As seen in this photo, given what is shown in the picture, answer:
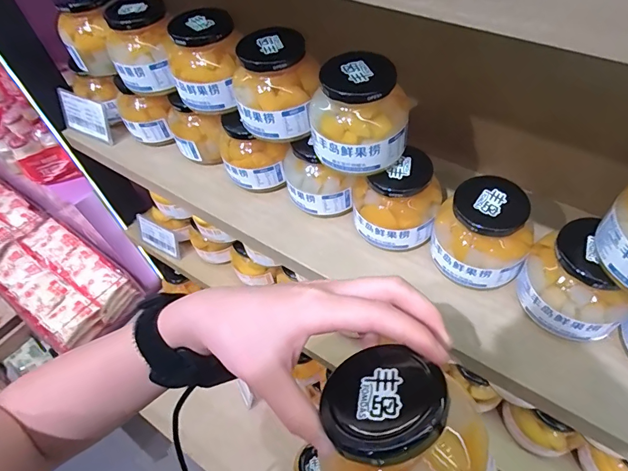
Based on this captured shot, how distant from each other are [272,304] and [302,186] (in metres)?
0.251

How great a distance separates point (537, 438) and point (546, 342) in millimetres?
178

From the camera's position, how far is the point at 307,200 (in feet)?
1.489

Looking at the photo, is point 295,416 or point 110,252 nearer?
point 295,416

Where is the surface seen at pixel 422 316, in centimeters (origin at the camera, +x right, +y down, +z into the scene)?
(5.8, 4.3, 21.8)

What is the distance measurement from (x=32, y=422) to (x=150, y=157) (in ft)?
1.230

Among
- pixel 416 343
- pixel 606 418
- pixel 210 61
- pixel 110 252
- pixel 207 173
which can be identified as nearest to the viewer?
pixel 416 343

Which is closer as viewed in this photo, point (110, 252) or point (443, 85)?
point (443, 85)

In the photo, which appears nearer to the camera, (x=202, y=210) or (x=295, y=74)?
(x=295, y=74)

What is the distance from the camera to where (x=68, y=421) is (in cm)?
28.9

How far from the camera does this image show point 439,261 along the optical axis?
0.398 m

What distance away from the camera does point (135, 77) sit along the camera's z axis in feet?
1.586

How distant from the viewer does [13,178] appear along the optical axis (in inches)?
45.10

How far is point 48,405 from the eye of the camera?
0.288 metres

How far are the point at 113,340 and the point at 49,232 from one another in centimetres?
86.9

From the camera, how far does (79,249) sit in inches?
37.66

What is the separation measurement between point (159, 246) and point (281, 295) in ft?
1.954

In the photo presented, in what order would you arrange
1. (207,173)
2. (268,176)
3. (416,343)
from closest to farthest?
(416,343) → (268,176) → (207,173)

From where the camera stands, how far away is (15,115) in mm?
764

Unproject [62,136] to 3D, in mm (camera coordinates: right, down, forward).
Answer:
(-377, -149, 646)

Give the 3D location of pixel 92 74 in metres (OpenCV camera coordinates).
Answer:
(-0.286, -0.209, 0.554)

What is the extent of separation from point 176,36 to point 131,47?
8.6 cm

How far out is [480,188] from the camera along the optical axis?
1.193 ft
